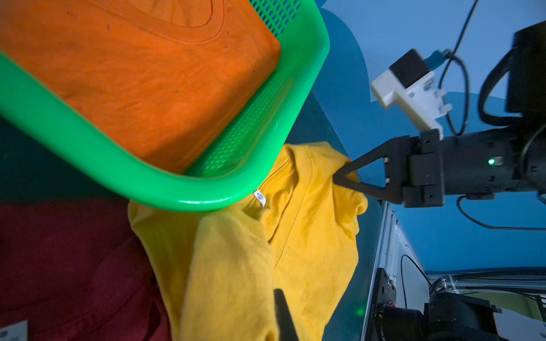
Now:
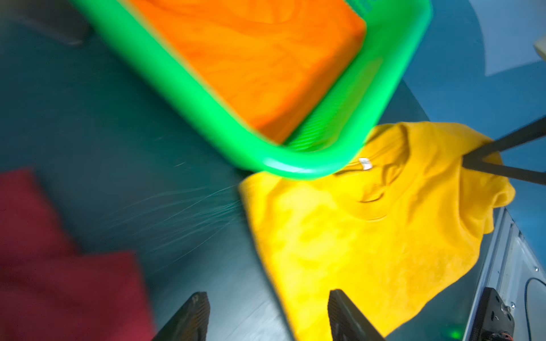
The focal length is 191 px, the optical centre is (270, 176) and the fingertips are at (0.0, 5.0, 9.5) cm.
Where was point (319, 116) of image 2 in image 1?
[237, 130]
